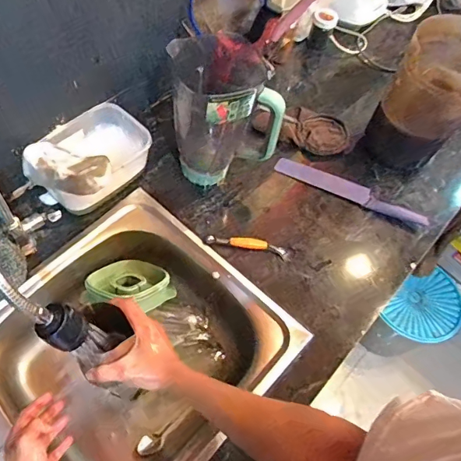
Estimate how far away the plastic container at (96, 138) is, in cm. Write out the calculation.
Edges: (51, 193), (144, 125)
Physical size across the line of sight ≈ 21.1 cm
Size in the image = √((144 - 51)² + (193 - 125)²) = 115 px
Focal length ≈ 440 px
Depth = focal length · physical size / size in the image = 440 · 21.1 / 115 = 80.7 cm
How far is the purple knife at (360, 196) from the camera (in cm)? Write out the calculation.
Edges: (277, 161), (429, 223)
Physical size across the line of sight ≈ 31.4 cm
Size in the image = √((429 - 277)² + (223 - 161)²) = 164 px
Depth = focal length · physical size / size in the image = 440 · 31.4 / 164 = 84.2 cm
